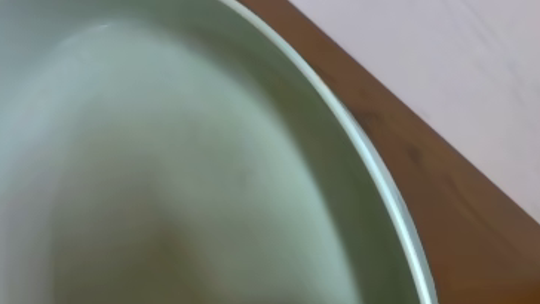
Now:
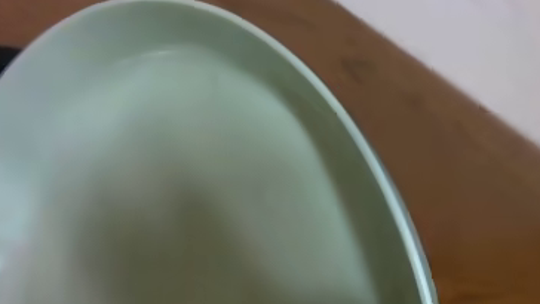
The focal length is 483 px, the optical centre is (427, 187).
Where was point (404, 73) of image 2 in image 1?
[406, 127]
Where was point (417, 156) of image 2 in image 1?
[412, 205]
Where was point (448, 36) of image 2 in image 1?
[450, 99]
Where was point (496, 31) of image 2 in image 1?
[493, 100]
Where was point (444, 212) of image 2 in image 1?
[432, 260]
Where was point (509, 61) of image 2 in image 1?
[502, 127]
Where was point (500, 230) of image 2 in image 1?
[481, 282]
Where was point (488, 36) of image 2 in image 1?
[486, 103]
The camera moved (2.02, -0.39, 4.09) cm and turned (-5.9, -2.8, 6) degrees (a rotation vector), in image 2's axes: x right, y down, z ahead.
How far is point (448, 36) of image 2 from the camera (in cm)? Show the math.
Match in image 1: (450, 99)
Lens distortion: small
Without the rotation = (450, 99) rotated by (5.9, 2.8, -6) degrees = (462, 43)
Shift in x = 462 - 448 = 14 px
Pixels from centre = 462 - 427 = 35 px
Depth = (focal length * move right - pixels from centre * move ahead) / shift = (483 * 2.02 - 35 * 4.09) / 14 = (975.66 - 143.15) / 14 = 832.51 / 14 = 59.5 cm
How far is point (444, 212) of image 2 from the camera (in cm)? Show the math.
Match in image 1: (432, 260)
Lens distortion: small
Without the rotation = (432, 260) rotated by (5.9, 2.8, -6) degrees = (460, 208)
Shift in x = 460 - 444 = 16 px
Pixels from centre = 460 - 427 = 33 px
Depth = (focal length * move right - pixels from centre * move ahead) / shift = (483 * 2.02 - 33 * 4.09) / 16 = (975.66 - 134.97) / 16 = 840.69 / 16 = 52.5 cm
